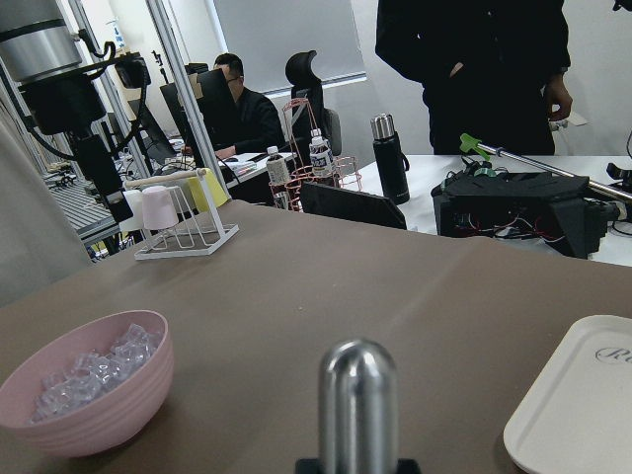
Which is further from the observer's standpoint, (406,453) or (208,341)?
(208,341)

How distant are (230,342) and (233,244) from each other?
38.7 cm

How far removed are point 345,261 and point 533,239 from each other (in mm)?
383

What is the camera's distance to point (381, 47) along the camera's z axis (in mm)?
1428

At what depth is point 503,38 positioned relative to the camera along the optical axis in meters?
1.350

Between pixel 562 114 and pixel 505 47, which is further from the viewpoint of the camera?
pixel 562 114

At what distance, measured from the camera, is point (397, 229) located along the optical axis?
86.1cm

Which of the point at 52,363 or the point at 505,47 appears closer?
the point at 52,363

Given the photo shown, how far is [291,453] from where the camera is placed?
44.9cm

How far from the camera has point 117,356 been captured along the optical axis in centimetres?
57.5

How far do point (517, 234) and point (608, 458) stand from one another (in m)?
0.595

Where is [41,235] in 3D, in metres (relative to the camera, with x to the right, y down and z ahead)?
(-0.944, 0.000, 1.564)

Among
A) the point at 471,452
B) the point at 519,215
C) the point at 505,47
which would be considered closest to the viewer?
the point at 471,452

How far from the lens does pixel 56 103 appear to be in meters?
0.457

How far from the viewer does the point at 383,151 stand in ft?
3.972

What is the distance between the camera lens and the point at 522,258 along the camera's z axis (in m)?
0.658

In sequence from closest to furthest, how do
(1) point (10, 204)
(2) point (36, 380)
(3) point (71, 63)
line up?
(3) point (71, 63), (2) point (36, 380), (1) point (10, 204)

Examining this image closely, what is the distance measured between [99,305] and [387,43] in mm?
1101

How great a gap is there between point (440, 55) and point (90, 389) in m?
1.283

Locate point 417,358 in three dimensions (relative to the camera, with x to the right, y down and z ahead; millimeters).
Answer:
(115, 142, 525)

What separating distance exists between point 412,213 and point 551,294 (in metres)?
0.621

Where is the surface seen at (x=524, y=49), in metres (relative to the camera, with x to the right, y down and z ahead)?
(0.626, -0.560, 1.374)

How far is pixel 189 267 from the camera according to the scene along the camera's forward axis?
968 millimetres
